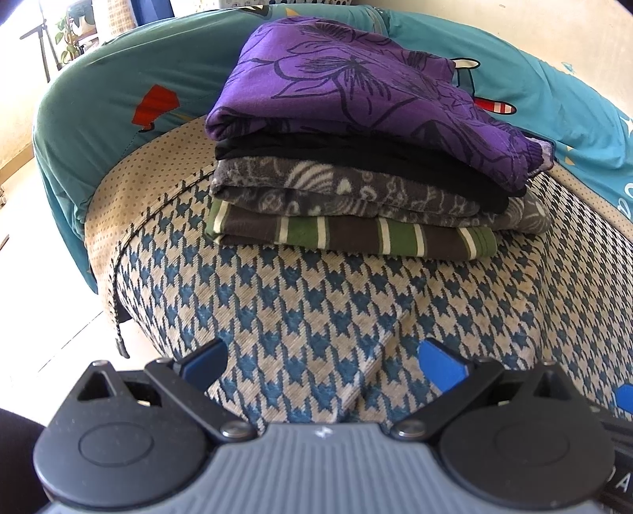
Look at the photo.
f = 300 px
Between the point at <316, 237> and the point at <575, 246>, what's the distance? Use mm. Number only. 320
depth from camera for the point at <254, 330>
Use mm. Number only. 191
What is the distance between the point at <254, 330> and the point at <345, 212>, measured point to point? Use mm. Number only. 111
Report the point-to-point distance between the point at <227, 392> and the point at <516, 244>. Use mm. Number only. 300
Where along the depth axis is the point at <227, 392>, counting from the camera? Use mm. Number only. 177
